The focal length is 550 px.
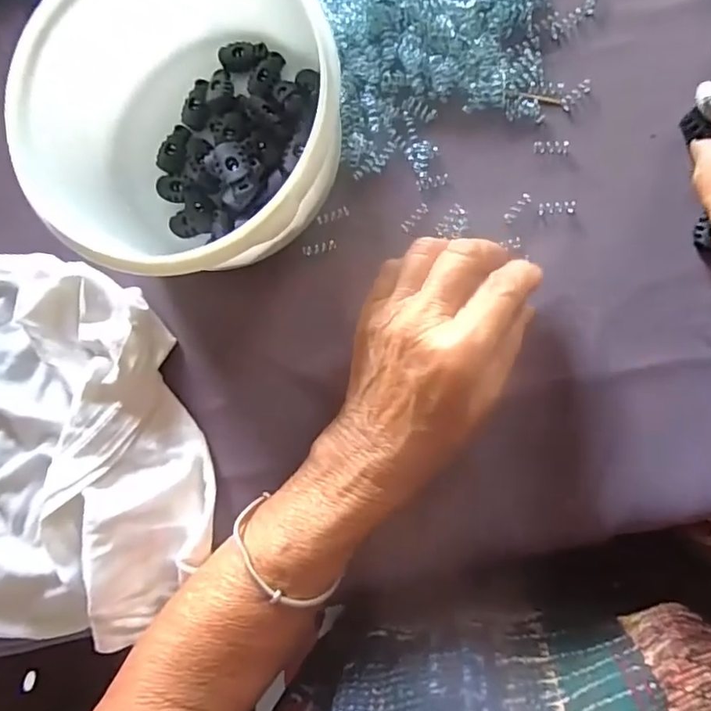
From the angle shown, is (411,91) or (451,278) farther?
(411,91)

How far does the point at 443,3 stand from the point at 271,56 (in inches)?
3.98

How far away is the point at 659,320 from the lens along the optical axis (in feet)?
0.93

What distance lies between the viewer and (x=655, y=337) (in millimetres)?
284

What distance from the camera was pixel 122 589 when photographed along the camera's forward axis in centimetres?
30.8

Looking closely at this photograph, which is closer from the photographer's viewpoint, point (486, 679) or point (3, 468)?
point (486, 679)

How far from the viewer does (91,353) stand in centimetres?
31.2

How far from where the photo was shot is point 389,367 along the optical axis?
250 millimetres

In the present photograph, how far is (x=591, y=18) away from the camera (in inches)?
11.24

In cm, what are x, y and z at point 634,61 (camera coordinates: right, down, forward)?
(15.2, -16.1, 28.5)

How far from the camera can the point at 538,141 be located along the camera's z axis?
0.951 feet

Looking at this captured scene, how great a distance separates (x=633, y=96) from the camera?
0.28 meters

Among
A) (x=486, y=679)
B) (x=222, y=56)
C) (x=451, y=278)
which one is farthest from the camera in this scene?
(x=222, y=56)

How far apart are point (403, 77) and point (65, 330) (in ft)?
0.77

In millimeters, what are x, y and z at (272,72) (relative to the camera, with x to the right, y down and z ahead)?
(-48, -166, 308)

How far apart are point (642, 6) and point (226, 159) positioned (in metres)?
0.24

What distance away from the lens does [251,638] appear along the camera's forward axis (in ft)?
0.91

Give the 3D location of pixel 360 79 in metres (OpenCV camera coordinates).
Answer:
(0.003, -0.157, 0.298)

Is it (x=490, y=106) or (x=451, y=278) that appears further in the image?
(x=490, y=106)

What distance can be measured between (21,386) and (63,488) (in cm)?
6.5

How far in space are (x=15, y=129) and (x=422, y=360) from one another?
0.751 feet

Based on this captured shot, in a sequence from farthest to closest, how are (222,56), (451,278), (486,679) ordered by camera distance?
(222,56) → (486,679) → (451,278)

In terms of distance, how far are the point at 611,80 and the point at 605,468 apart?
20.8 centimetres
